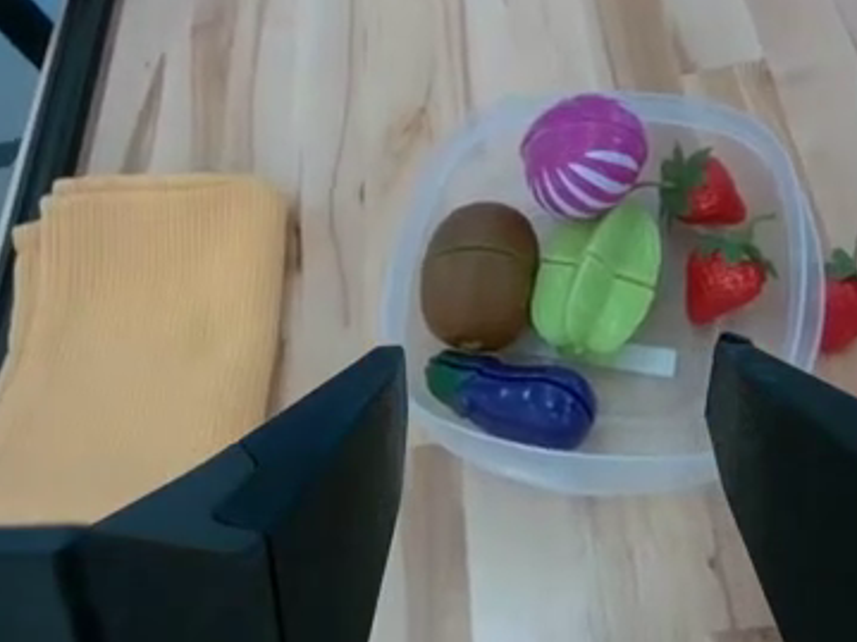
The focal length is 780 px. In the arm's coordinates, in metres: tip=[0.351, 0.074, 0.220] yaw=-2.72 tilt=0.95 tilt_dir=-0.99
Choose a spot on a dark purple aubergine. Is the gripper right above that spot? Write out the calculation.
Dark purple aubergine: at (528, 402)
Spot straight below the gripper: (638, 609)
Offset right in the picture ≈ -0.031 m
Offset up in the picture ≈ 0.070 m
Picture right, in the arm's axes = (cos(yaw), sin(yaw)) = (cos(-2.72), sin(-2.72)) = (-0.912, -0.409)
Picture up, in the arm's axes = (-sin(yaw), cos(yaw)) = (0.409, -0.912)
Move = offset right × picture right + offset up × picture up = -0.031 × (-0.912, -0.409) + 0.070 × (0.409, -0.912) = (0.057, -0.051) m
New position = tip + move = (0.351, 0.074) + (0.057, -0.051) = (0.408, 0.023) m
Distance to move = √(0.057² + (-0.051)²) = 0.076 m
Lined up (within 0.02 m)? 0.076 ≥ 0.02, so no
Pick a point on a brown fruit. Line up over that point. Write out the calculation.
Brown fruit: at (481, 254)
Spot straight below the gripper: (638, 609)
Offset right in the picture ≈ -0.046 m
Offset up in the picture ≈ 0.127 m
Picture right, in the arm's axes = (cos(yaw), sin(yaw)) = (cos(-2.72), sin(-2.72)) = (-0.912, -0.409)
Picture up, in the arm's axes = (-sin(yaw), cos(yaw)) = (0.409, -0.912)
Move = offset right × picture right + offset up × picture up = -0.046 × (-0.912, -0.409) + 0.127 × (0.409, -0.912) = (0.094, -0.097) m
New position = tip + move = (0.351, 0.074) + (0.094, -0.097) = (0.445, -0.023) m
Distance to move = √(0.094² + (-0.097)²) = 0.135 m
Already lined up (within 0.02 m)? 0.135 ≥ 0.02, so no
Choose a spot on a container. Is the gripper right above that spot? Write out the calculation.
Container: at (703, 125)
Spot straight below the gripper: (638, 609)
Offset right in the picture ≈ 0.053 m
Offset up in the picture ≈ 0.184 m
Picture right, in the arm's axes = (cos(yaw), sin(yaw)) = (cos(-2.72), sin(-2.72)) = (-0.912, -0.409)
Picture up, in the arm's axes = (-sin(yaw), cos(yaw)) = (0.409, -0.912)
Move = offset right × picture right + offset up × picture up = 0.053 × (-0.912, -0.409) + 0.184 × (0.409, -0.912) = (0.027, -0.189) m
New position = tip + move = (0.351, 0.074) + (0.027, -0.189) = (0.378, -0.115) m
Distance to move = √(0.027² + (-0.189)²) = 0.191 m
Lined up (within 0.02 m)? 0.191 ≥ 0.02, so no
